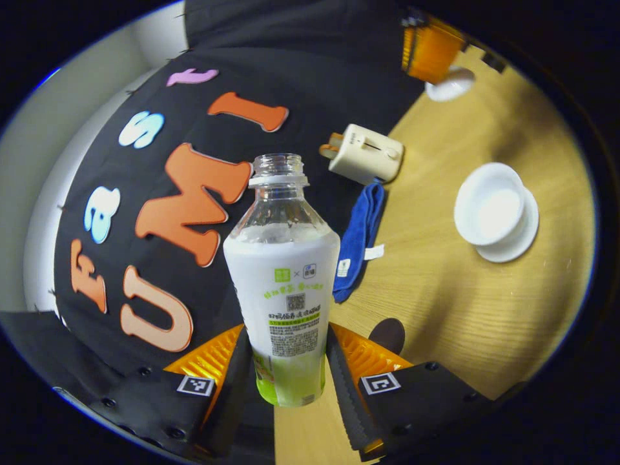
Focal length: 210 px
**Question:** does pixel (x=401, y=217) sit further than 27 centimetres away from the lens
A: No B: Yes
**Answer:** B: Yes

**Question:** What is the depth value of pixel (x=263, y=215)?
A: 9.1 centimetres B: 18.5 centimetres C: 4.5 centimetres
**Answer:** A: 9.1 centimetres

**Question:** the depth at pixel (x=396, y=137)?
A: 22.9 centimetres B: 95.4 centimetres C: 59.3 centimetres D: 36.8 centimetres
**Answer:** C: 59.3 centimetres

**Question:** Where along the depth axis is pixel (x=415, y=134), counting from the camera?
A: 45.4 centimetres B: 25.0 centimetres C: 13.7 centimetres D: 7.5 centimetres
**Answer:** A: 45.4 centimetres

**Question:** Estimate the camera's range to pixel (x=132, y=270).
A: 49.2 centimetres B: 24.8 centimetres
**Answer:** A: 49.2 centimetres

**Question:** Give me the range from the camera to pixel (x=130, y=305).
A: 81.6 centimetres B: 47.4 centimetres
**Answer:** B: 47.4 centimetres

